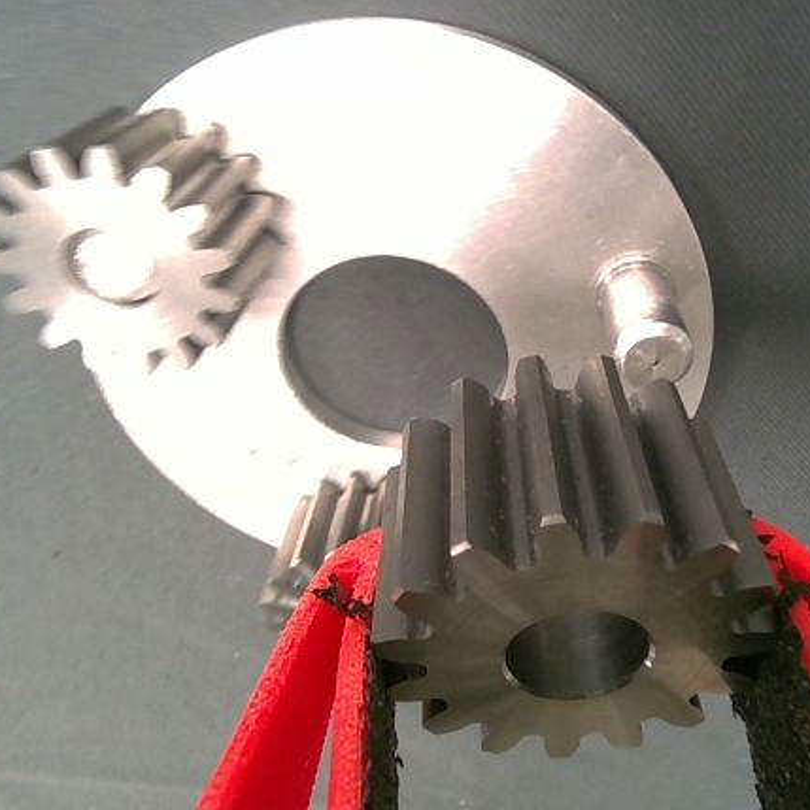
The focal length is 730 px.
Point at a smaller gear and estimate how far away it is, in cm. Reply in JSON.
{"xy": [138, 235], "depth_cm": 11.2}
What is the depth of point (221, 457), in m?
0.172
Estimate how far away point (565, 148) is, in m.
0.130
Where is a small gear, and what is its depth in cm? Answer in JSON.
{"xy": [574, 573], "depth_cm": 6.9}
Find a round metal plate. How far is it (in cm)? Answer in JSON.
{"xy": [416, 140], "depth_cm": 13.0}
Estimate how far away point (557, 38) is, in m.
0.127
